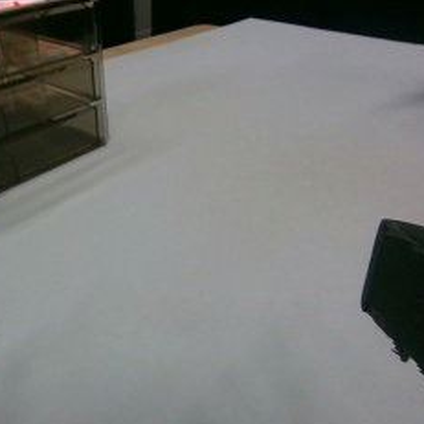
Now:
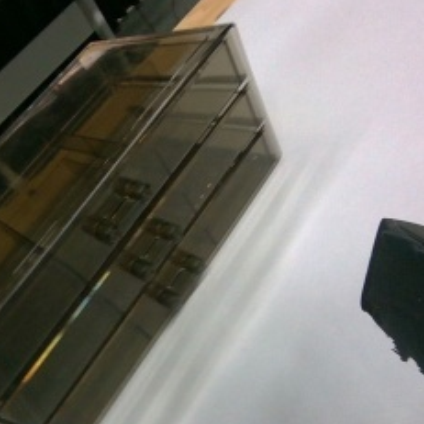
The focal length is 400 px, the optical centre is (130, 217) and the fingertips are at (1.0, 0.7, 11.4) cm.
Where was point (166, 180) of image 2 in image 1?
out of view
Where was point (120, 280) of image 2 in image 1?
out of view
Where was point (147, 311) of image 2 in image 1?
out of view
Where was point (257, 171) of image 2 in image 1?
[81, 141]
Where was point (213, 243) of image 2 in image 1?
[15, 177]
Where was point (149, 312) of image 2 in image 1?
out of view
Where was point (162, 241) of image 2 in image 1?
out of view
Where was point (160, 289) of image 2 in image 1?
out of view
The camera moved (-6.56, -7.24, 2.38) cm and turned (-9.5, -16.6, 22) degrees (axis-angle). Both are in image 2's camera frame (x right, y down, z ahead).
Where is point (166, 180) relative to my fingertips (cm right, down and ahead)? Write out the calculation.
Same point in image 1: out of view, so can't triangulate
Estimated depth ~ 21.1 cm
Right of the camera = (x - centre x) * depth / focal length = (166 - 130) * 21.1 / 400 = 1.9 cm
Down from the camera = (y - centre y) * depth / focal length = (180 - 217) * 21.1 / 400 = -2.0 cm
Offset = (right, down, depth) - fingertips = (1.9, -2.0, 21.1) - (1.0, 0.7, 11.4) = (0.9, -2.7, 9.7) cm
If I closed now, would that point be between the fingertips? no
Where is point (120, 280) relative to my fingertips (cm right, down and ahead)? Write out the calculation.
Same point in image 1: out of view, so can't triangulate
Estimated depth ~ 20.8 cm
Right of the camera = (x - centre x) * depth / focal length = (120 - 130) * 20.8 / 400 = -0.5 cm
Down from the camera = (y - centre y) * depth / focal length = (280 - 217) * 20.8 / 400 = 3.3 cm
Offset = (right, down, depth) - fingertips = (-0.5, 3.3, 20.8) - (1.0, 0.7, 11.4) = (-1.5, 2.6, 9.4) cm
If I closed now, would that point be between the fingertips? no
